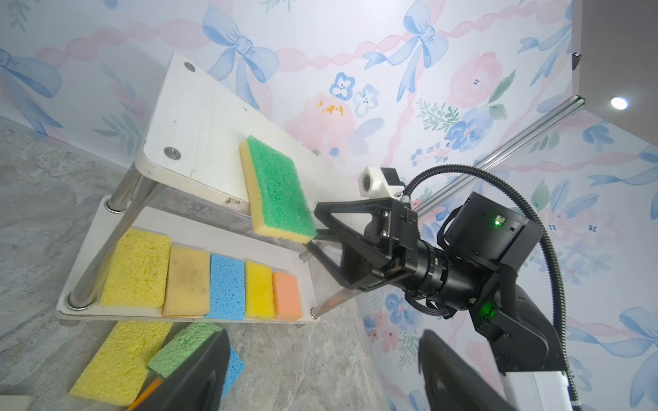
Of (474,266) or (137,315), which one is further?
(137,315)

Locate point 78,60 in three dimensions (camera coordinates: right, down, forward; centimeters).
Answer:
(-42.9, -24.8, 40.2)

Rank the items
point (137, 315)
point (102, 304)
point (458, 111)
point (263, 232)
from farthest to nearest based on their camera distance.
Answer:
point (458, 111), point (137, 315), point (102, 304), point (263, 232)

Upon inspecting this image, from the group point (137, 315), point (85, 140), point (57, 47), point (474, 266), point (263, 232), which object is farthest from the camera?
point (85, 140)

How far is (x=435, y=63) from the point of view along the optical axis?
1.831 feet

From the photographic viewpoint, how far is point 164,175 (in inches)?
7.22

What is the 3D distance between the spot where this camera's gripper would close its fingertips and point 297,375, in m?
0.573

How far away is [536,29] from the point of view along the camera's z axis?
554mm

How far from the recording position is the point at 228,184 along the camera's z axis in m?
0.221

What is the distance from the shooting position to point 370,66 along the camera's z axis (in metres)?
0.530

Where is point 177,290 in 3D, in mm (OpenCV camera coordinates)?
(-247, 125, 389)

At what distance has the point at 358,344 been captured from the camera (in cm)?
79.7

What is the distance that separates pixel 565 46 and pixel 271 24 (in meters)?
0.750

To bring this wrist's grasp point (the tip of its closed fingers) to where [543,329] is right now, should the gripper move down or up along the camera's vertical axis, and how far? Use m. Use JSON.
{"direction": "down", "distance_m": 0.065}

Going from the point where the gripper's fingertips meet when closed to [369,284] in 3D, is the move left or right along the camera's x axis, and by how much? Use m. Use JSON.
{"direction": "right", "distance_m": 0.050}

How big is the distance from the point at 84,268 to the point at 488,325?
527 mm

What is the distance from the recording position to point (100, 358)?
1.084 feet

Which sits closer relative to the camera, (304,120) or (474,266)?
(474,266)

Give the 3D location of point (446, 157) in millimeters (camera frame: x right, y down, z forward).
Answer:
(419, -174, 788)

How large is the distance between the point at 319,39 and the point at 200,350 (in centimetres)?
54.2

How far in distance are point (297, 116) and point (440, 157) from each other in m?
0.510

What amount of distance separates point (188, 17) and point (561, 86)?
3.229ft

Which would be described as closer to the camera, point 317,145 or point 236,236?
point 236,236

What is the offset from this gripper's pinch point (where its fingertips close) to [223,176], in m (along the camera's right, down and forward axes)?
(-0.096, -0.082, 0.128)

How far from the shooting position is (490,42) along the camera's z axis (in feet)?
1.810

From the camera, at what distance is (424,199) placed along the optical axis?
924 mm

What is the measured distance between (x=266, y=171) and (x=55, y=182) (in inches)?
18.18
